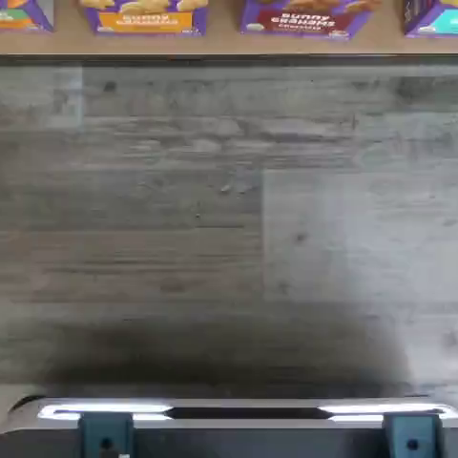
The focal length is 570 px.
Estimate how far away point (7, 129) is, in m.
0.800
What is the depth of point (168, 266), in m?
0.794
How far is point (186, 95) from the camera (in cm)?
79.2
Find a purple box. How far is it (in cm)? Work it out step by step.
Pixel: (303, 19)
Edges: (240, 20), (366, 20)
Apparent span = 366 − 240 = 126 px
Actual span ≈ 14.0 cm
Depth = focal length × actual span ÷ apparent span = 570 × 14.0 ÷ 126 = 63.3 cm
